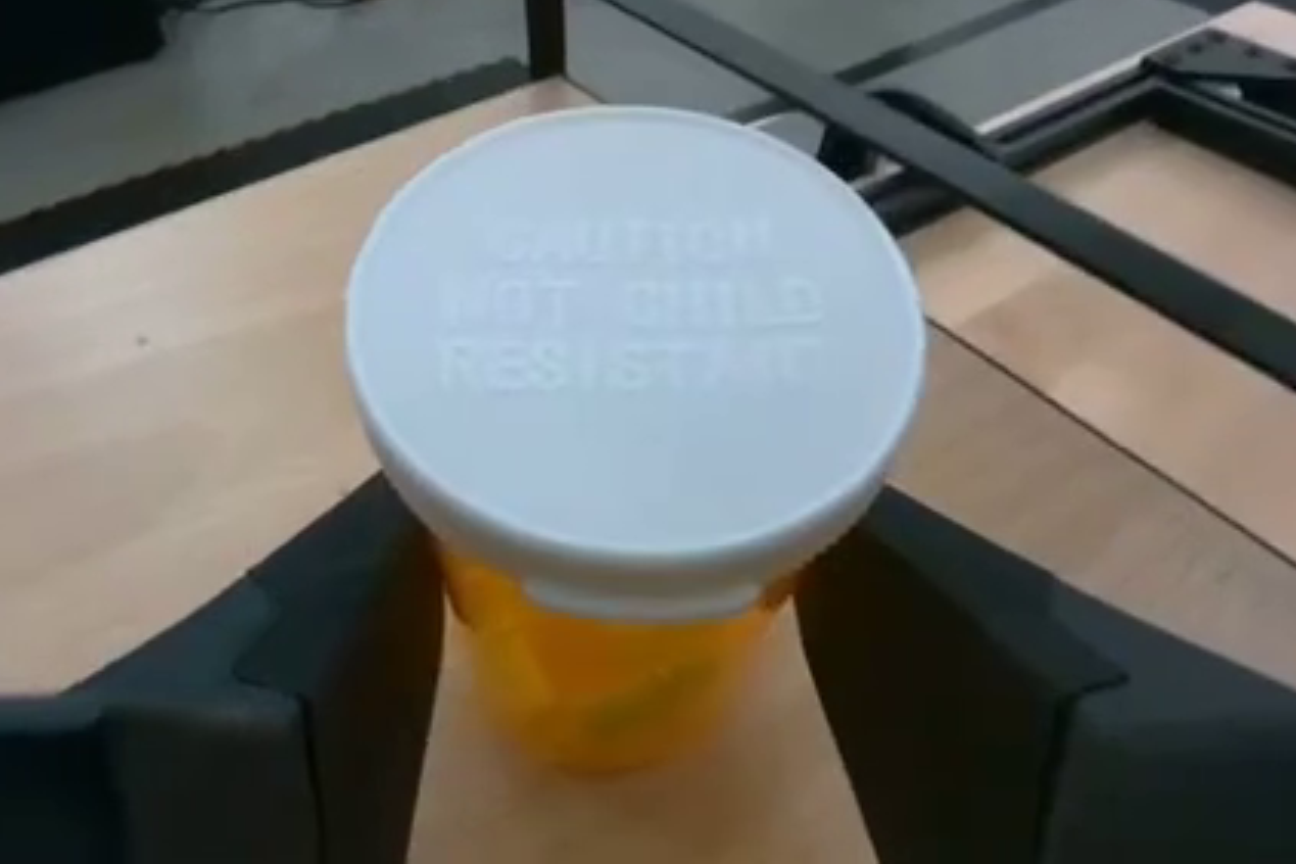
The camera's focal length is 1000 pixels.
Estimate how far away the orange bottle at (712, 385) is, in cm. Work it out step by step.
Physical span ≈ 4.0 cm
Opposite edges: (419, 516), (915, 295)
Span in pixels = √((915 - 419)² + (516 - 295)²) = 543 px
Distance from the camera = focal length · physical span / span in pixels = 1000 · 4.0 / 543 = 7.4 cm
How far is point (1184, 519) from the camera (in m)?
0.145
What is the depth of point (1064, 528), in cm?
14.5
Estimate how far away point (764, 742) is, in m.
0.124
